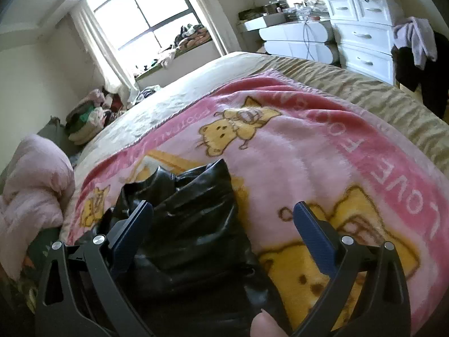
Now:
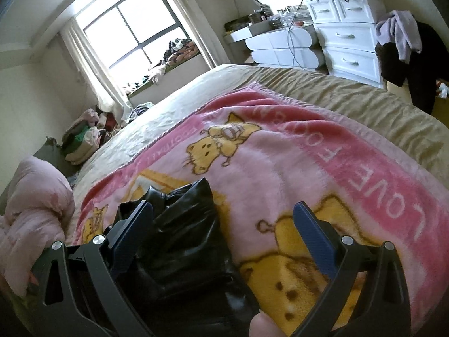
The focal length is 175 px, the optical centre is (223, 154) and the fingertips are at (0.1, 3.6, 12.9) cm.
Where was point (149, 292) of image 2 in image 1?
[153, 285]
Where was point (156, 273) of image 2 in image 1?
[163, 262]
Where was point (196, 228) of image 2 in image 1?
[212, 213]
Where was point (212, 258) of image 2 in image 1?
[230, 247]
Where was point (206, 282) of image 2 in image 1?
[223, 274]
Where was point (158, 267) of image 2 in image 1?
[166, 255]
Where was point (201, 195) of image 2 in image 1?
[219, 178]
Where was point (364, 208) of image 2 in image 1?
[386, 201]
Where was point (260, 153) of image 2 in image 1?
[280, 138]
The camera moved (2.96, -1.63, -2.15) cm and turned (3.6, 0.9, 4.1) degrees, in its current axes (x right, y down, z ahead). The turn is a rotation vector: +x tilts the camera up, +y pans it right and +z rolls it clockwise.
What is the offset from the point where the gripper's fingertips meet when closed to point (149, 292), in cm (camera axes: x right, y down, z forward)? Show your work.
Same point in image 1: (153, 285)
Lens distortion: too large to triangulate
Depth ≈ 18.7 cm
Right of the camera ≈ -11.4 cm
Down from the camera ≈ 21.3 cm
Offset = (right, down, depth) − fingertips = (-11.4, 21.3, 18.7) − (0.1, 3.6, 12.9) = (-11.5, 17.7, 5.8) cm
Between the fingers? no
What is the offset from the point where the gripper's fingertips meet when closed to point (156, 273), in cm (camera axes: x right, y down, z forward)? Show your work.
Same point in image 1: (163, 262)
Lens distortion: too large to triangulate
Depth ≈ 21.7 cm
Right of the camera ≈ -10.6 cm
Down from the camera ≈ 19.0 cm
Offset = (right, down, depth) − fingertips = (-10.6, 19.0, 21.7) − (0.1, 3.6, 12.9) = (-10.7, 15.4, 8.8) cm
Between the fingers? no
